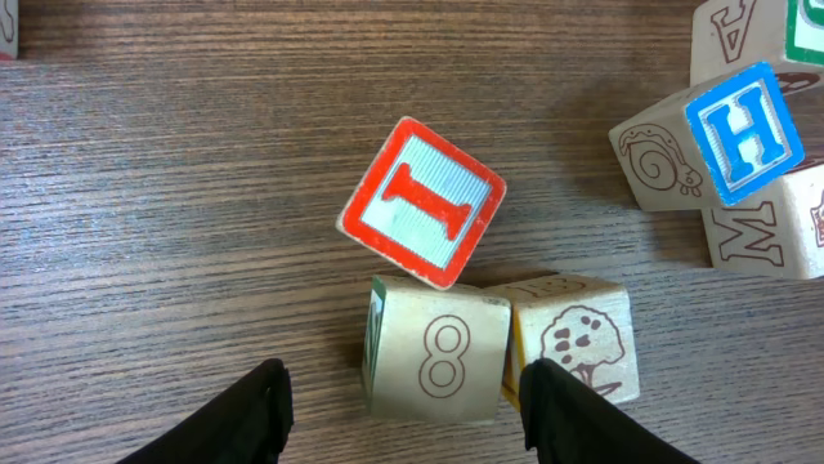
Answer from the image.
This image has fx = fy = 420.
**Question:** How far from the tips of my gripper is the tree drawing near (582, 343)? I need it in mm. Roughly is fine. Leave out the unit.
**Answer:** 43

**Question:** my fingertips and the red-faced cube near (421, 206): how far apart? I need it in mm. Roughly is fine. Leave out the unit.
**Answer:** 40

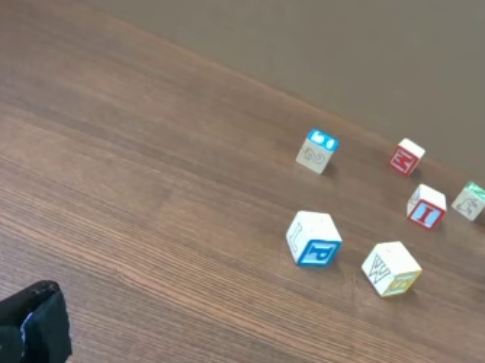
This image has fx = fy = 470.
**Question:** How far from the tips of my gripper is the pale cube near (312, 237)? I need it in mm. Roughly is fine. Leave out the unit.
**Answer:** 262

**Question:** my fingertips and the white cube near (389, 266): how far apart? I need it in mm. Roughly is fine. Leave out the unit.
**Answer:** 287

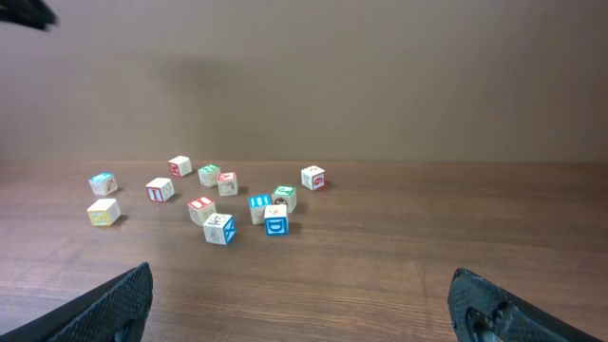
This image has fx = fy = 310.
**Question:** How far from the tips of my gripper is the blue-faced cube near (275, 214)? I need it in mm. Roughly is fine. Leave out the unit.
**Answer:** 317

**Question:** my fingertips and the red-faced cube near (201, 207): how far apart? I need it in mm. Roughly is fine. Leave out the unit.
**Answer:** 370

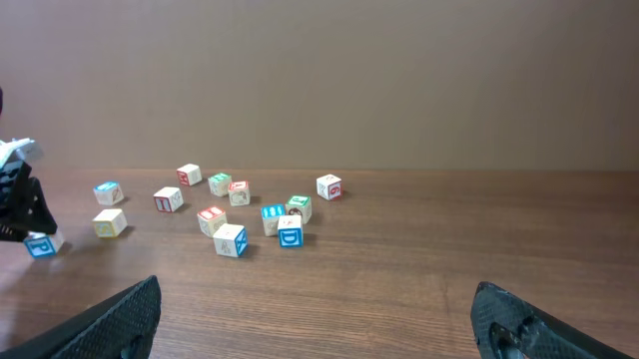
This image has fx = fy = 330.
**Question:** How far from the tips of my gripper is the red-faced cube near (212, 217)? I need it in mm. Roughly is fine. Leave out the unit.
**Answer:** 371

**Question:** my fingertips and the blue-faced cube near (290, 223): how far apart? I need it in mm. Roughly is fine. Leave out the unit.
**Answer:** 319

